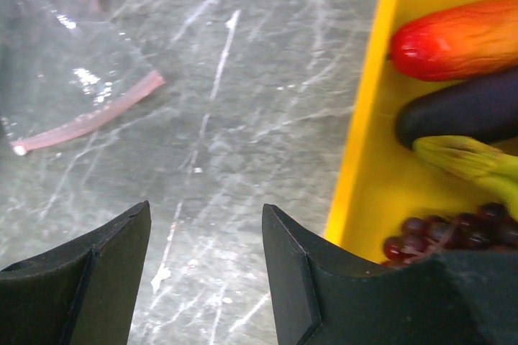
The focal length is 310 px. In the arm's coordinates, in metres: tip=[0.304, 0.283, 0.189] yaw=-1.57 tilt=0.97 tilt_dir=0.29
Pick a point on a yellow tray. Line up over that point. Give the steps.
Yellow tray: pixel (389, 190)
Going straight down, the gripper lands at: (281, 196)
Offset right in the image ≈ 0.096 m
Offset up in the image ≈ 0.007 m
Image right, in the arm's axes = (cos(yaw), sin(yaw)) = (cos(-1.57), sin(-1.57)) = (0.001, -1.000)
Image up, in the arm's axes = (-sin(yaw), cos(yaw)) = (1.000, 0.001)
Move = offset right * image right + offset up * image up = 0.096 * (0.001, -1.000) + 0.007 * (1.000, 0.001) = (0.007, -0.096) m
New position = tip + move = (0.304, 0.283) + (0.007, -0.096) = (0.311, 0.187) m
Length of the move = sqrt(0.007^2 + (-0.096)^2) = 0.096 m
Lined up before moving (within 0.02 m)? 0.096 >= 0.02, so no
